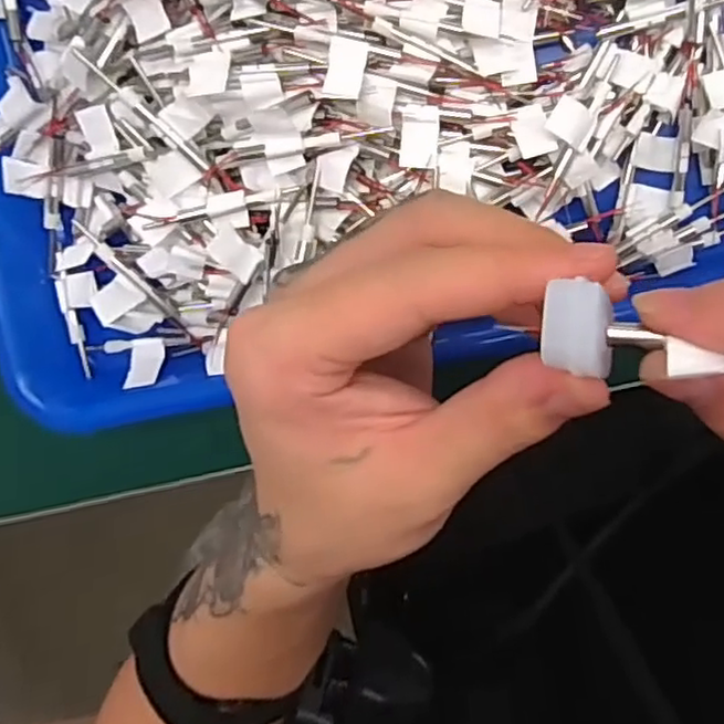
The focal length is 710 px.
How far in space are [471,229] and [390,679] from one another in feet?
0.689

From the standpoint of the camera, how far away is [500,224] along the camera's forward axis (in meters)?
0.162

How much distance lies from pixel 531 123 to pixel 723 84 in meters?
0.076

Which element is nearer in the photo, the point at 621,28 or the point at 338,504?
the point at 338,504

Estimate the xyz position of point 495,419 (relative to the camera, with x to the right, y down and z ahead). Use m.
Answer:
(0.031, 0.012, 0.161)

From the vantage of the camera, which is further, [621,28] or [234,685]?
[234,685]

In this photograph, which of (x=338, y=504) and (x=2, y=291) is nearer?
(x=338, y=504)

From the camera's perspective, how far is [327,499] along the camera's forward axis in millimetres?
188

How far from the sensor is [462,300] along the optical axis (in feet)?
0.494

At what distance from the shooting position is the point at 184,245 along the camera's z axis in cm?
29.0

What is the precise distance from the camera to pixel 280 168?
0.264 m

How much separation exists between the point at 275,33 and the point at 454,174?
8.4 cm

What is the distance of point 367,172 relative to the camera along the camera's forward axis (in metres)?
0.273

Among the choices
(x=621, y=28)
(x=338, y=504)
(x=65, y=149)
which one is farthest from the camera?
(x=65, y=149)

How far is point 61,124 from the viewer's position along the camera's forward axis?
0.294m

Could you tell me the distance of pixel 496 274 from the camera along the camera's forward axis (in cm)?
14.8

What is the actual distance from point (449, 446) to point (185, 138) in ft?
0.531

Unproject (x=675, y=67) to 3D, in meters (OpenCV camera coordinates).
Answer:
(0.120, -0.112, 0.242)

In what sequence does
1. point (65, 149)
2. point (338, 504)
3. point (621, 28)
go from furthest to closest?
point (65, 149)
point (621, 28)
point (338, 504)

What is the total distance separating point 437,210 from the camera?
16.5cm

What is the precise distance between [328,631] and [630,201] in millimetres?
217

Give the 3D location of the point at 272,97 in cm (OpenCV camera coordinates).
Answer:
(-3.3, -9.7, 25.6)

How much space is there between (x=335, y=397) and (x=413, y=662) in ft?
0.594
